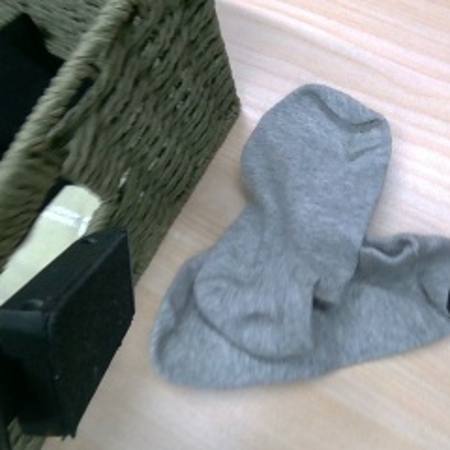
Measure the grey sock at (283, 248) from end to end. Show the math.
Physical size ~ 14.8 cm
Edges: (246, 350), (342, 92)
Size in pixels = sqrt((342 - 246)**2 + (350 - 92)**2) = 275 px
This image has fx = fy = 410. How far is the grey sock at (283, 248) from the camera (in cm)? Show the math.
Depth = focal length * physical size / size in pixels = 410 * 14.8 / 275 = 22.1 cm
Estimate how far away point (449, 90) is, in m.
0.226
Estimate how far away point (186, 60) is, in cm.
16.3
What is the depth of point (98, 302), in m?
0.079
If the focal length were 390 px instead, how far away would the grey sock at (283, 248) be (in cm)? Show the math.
Depth = focal length * physical size / size in pixels = 390 * 14.8 / 275 = 21.0 cm
